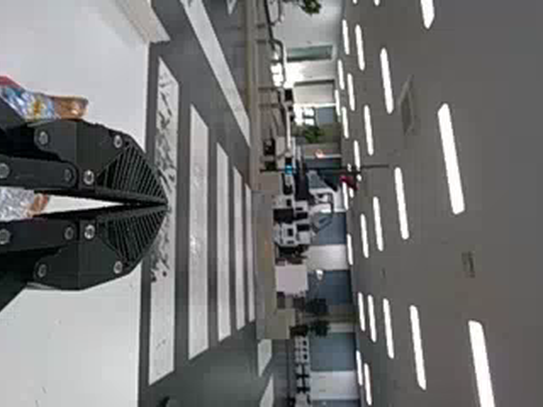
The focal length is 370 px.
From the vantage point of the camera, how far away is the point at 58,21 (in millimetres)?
451

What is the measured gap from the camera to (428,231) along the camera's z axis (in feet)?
16.80

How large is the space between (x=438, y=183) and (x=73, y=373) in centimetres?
483.0

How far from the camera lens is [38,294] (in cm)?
38.8

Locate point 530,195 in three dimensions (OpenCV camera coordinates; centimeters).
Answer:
(195.2, -5.8, 272.7)

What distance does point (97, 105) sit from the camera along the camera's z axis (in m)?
0.53

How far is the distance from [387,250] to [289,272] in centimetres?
232.3

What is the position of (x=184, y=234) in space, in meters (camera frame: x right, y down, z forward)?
(-0.712, 0.256, 3.020)

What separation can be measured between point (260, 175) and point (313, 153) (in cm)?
572.8

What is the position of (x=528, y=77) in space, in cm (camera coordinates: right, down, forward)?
(190.3, -93.8, 267.0)

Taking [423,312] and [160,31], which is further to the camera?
[423,312]

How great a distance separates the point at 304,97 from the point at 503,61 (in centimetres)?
962.0

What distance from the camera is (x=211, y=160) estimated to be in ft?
13.17

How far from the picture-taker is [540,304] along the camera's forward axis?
8.768 feet

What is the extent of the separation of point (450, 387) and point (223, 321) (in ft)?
9.73

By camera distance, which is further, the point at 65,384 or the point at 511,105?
the point at 511,105

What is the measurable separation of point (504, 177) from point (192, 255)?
9.031ft

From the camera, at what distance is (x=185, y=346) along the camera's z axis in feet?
9.51

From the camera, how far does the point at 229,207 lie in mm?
4774

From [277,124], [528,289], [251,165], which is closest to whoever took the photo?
[528,289]

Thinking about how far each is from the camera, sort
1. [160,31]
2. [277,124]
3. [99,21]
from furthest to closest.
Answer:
[277,124] → [160,31] → [99,21]

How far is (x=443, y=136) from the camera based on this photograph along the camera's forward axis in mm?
4248
